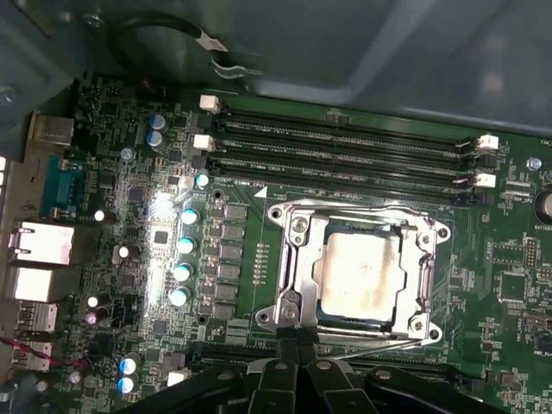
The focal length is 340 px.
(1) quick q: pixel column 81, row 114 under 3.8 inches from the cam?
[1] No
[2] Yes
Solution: [1]
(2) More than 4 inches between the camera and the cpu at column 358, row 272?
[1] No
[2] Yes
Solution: [2]
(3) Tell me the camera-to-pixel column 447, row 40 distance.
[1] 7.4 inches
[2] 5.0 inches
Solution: [2]
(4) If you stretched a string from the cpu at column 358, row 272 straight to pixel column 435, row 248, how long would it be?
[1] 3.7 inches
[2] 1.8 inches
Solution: [2]
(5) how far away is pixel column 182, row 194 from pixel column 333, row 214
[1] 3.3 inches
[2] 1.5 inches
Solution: [1]
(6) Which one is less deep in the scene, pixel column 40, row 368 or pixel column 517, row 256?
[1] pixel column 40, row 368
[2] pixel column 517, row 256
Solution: [1]
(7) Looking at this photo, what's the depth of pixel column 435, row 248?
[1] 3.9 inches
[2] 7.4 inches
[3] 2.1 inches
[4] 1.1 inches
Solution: [2]
